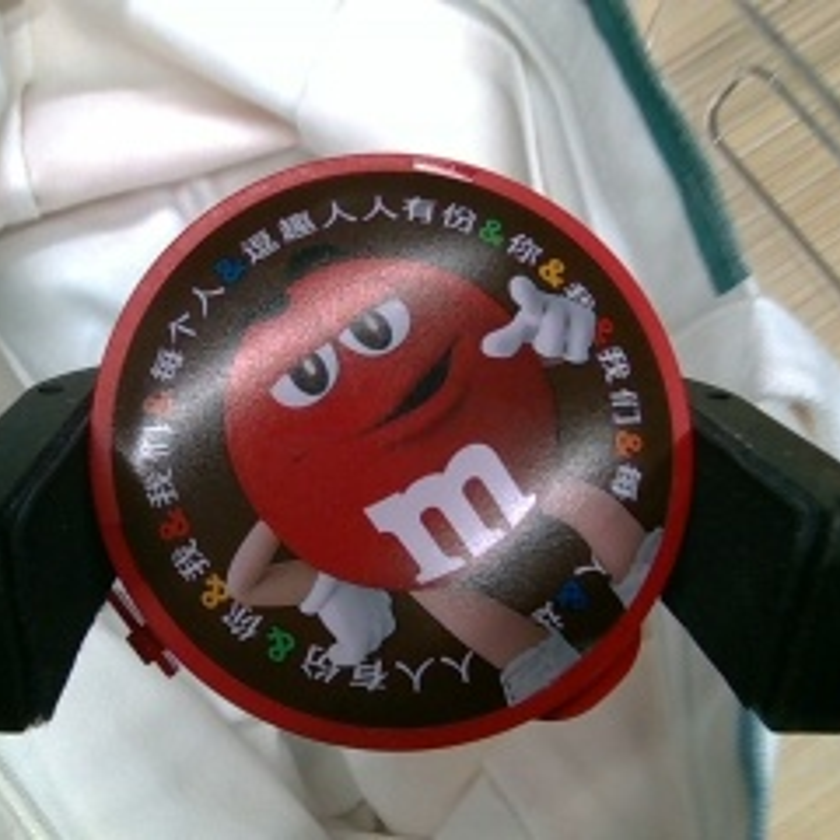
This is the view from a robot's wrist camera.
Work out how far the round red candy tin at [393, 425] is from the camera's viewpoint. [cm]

8.1 centimetres.

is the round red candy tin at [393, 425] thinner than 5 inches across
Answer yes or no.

Yes.

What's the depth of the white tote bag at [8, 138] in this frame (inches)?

9.3 inches.

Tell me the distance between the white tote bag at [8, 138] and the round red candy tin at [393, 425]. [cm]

20.8 centimetres.

